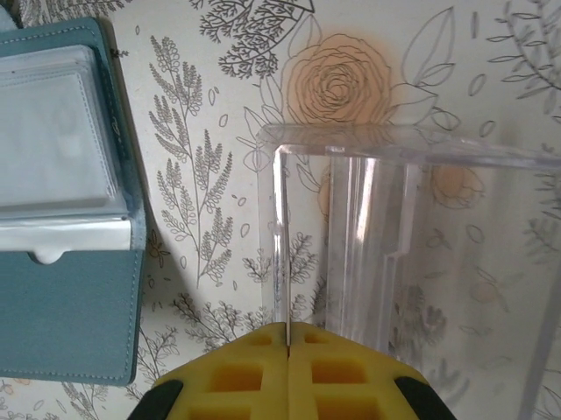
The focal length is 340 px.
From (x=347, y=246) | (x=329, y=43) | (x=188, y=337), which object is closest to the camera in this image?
(x=329, y=43)

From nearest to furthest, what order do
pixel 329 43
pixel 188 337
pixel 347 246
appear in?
pixel 329 43 → pixel 347 246 → pixel 188 337

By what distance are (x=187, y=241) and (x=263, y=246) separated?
3.7cm

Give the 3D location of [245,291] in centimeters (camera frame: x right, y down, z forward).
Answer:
(-1.8, 3.9, 16.2)

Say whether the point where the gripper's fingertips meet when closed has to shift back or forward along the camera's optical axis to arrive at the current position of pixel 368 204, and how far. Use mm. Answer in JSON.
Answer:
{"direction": "forward", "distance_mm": 43}

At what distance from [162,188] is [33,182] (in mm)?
60

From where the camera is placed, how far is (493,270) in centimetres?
13.5

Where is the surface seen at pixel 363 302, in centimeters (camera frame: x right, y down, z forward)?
(3.5, 4.1, 15.0)

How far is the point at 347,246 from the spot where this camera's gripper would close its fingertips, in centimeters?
6.0

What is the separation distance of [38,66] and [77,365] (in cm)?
12.9

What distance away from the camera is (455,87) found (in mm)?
118

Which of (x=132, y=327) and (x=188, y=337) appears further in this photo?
(x=188, y=337)

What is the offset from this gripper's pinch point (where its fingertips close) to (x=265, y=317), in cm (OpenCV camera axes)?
(-1.0, 1.6, 7.1)

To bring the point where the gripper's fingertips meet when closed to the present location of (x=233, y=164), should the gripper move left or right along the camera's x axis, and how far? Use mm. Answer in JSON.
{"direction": "left", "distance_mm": 22}

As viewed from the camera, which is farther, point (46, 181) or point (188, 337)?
point (188, 337)

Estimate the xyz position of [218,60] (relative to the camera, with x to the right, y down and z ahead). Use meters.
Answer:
(-0.025, -0.058, 0.132)

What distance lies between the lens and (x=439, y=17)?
11.3cm

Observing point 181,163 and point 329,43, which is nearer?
point 329,43

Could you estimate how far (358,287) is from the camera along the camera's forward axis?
0.148 m

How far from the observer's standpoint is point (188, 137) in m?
0.145

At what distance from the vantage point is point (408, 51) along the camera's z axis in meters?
0.118

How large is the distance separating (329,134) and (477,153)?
0.176 ft

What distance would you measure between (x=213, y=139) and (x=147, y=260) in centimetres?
7.1

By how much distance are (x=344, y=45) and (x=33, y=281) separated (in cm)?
17.5

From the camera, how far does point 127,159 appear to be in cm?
15.0

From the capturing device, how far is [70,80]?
0.137 metres

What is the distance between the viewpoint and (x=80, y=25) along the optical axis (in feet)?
0.445
